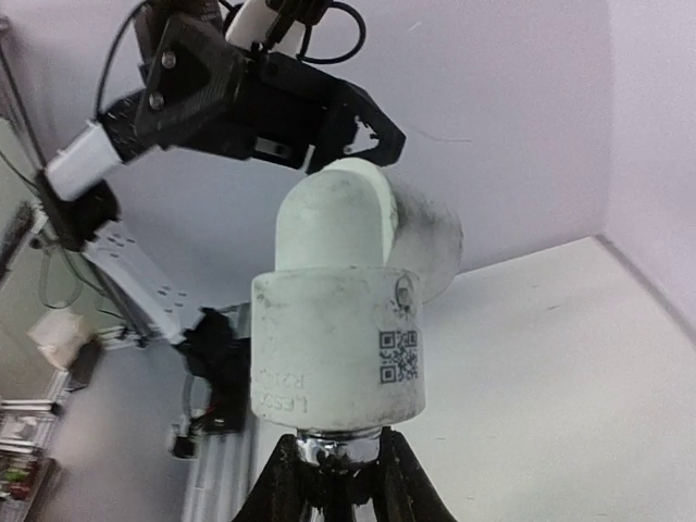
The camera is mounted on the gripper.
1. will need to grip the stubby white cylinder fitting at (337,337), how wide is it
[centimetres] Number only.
3.5
